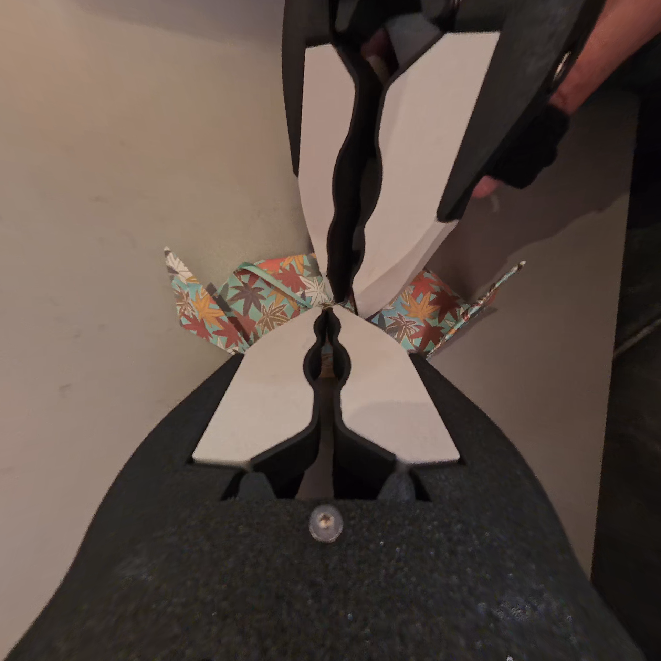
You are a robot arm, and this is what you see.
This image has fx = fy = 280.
Between the spot at pixel (458, 586) and the spot at pixel (242, 196), the more distant from the lens is the spot at pixel (242, 196).
Between the spot at pixel (144, 17) and the spot at pixel (537, 128), the more distant from the lens is the spot at pixel (144, 17).
Between the spot at pixel (417, 505) and the spot at pixel (111, 135), the more distant from the lens is the spot at pixel (111, 135).
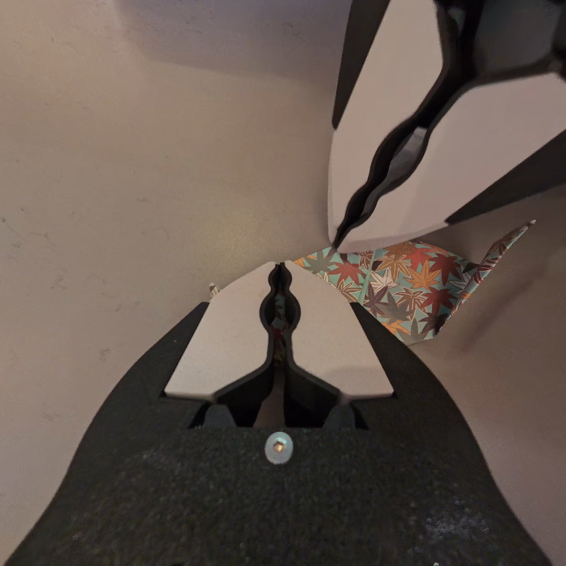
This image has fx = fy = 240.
Between the spot at pixel (280, 345) and the spot at pixel (446, 203), the more distant from the lens is the spot at pixel (280, 345).
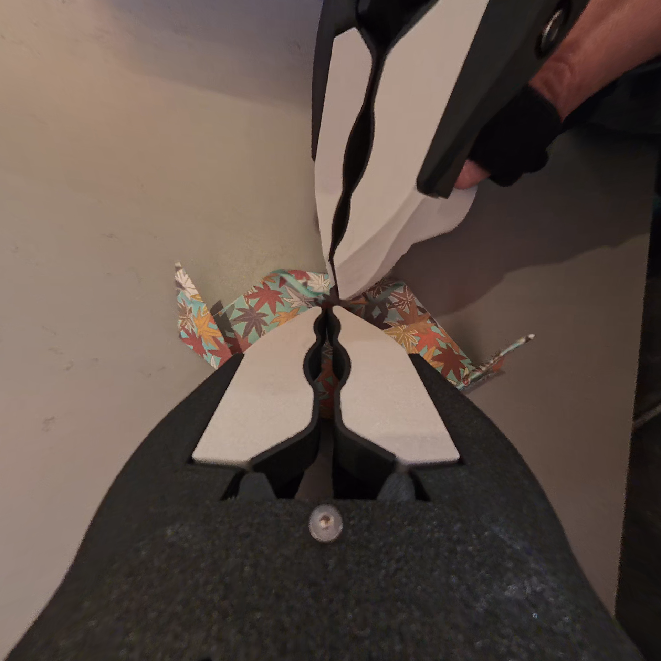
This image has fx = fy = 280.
Between the spot at pixel (168, 301) and the spot at pixel (57, 75), the more distant from the lens is the spot at pixel (57, 75).
